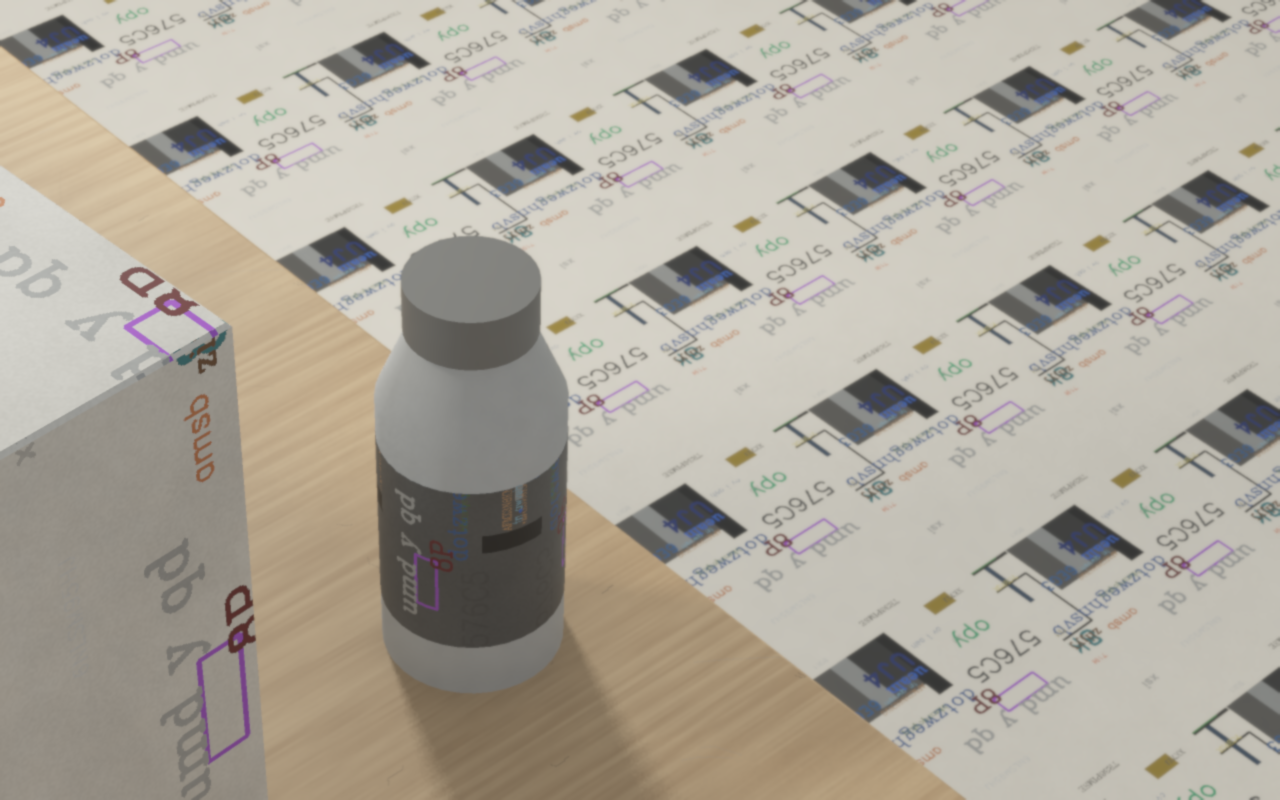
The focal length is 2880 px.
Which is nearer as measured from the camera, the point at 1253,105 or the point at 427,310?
the point at 427,310

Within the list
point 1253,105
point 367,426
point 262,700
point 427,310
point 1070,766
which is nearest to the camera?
point 427,310

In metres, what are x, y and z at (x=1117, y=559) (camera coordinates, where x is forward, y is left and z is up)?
(1.593, -0.264, -0.088)

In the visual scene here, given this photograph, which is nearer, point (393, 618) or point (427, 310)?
point (427, 310)

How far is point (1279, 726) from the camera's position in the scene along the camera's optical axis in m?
1.50

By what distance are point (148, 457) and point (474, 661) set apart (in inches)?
8.12

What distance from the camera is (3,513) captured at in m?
0.44

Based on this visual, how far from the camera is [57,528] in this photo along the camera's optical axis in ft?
1.49

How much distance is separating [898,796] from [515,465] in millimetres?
115

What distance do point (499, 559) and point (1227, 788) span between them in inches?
35.69

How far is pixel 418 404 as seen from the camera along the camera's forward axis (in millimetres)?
618

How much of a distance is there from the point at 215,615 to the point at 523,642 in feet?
0.56

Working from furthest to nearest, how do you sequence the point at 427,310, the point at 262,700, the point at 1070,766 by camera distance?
the point at 1070,766 > the point at 262,700 > the point at 427,310

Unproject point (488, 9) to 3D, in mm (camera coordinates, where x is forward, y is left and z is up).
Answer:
(1990, 105, 270)

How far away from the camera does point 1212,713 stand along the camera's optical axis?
1.51 meters

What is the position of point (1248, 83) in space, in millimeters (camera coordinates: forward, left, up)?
(1952, -412, 214)

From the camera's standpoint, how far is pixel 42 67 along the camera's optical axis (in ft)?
6.29

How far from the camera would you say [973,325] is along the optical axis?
1.75m

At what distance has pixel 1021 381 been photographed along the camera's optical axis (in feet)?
5.60

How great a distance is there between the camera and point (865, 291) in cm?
176.6

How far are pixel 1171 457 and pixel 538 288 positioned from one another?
1.10 metres

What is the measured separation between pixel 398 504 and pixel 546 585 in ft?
0.14
